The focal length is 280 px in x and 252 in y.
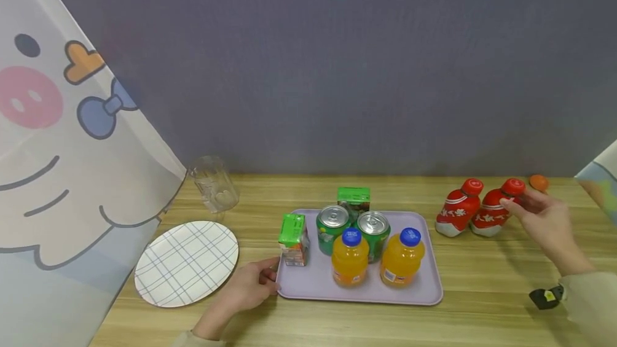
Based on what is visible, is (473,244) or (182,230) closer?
(473,244)

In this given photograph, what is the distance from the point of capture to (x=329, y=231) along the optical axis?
496 mm

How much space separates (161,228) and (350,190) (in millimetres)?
433

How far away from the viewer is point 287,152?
0.66 m

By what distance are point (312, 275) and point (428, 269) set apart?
220mm

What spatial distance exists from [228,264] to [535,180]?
729 millimetres

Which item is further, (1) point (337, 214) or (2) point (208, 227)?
(2) point (208, 227)

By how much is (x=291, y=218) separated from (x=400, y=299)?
0.25 meters

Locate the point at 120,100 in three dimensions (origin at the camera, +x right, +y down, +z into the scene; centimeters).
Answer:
(-35.1, -15.2, 53.9)

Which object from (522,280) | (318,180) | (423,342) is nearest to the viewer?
(423,342)

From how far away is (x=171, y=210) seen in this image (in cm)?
67.6

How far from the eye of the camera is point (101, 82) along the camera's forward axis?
19.70 inches

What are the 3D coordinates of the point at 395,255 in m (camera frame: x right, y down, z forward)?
(0.139, 0.146, 0.435)

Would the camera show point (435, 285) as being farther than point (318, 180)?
No

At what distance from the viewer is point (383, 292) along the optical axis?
0.49 meters

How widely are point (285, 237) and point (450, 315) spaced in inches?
12.49

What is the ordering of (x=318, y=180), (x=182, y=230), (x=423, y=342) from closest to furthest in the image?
(x=423, y=342) → (x=182, y=230) → (x=318, y=180)

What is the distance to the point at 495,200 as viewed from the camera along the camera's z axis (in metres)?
0.49

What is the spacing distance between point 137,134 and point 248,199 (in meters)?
0.28

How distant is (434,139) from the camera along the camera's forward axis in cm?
58.2

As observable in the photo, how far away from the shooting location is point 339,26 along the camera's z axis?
0.41m

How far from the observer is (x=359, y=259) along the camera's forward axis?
0.44m

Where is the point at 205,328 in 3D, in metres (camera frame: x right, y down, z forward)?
(-0.144, 0.240, 0.387)
